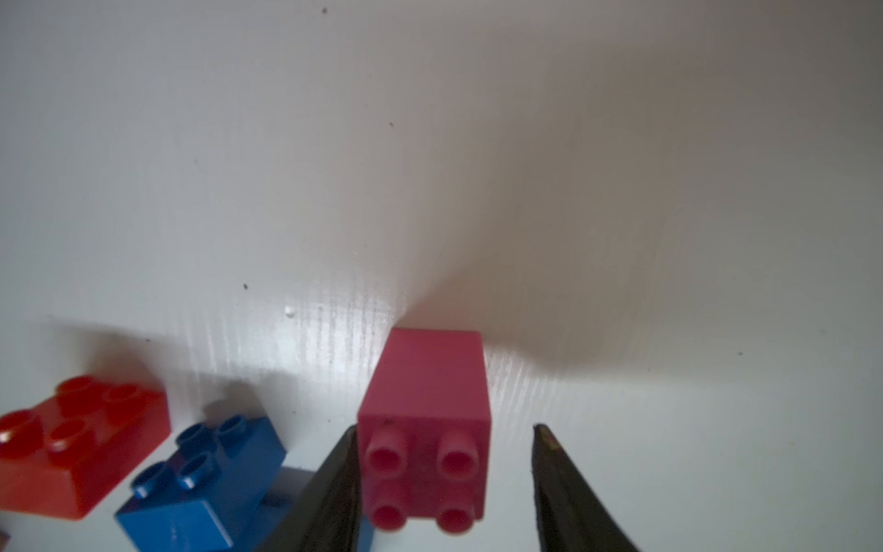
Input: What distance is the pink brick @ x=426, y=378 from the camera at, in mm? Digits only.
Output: 83
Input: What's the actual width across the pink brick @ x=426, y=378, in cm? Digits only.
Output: 3.1
